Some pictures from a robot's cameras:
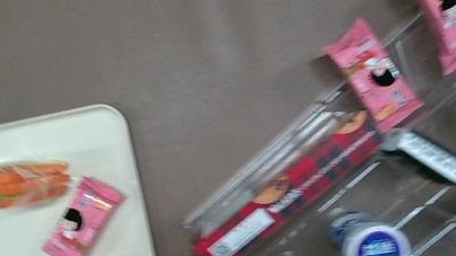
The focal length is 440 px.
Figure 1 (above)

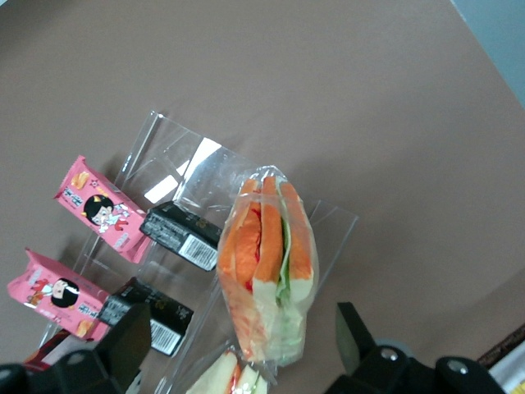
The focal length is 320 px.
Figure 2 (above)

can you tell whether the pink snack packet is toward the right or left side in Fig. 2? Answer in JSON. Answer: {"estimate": "left"}
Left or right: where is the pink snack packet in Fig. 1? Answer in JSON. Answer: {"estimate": "right"}
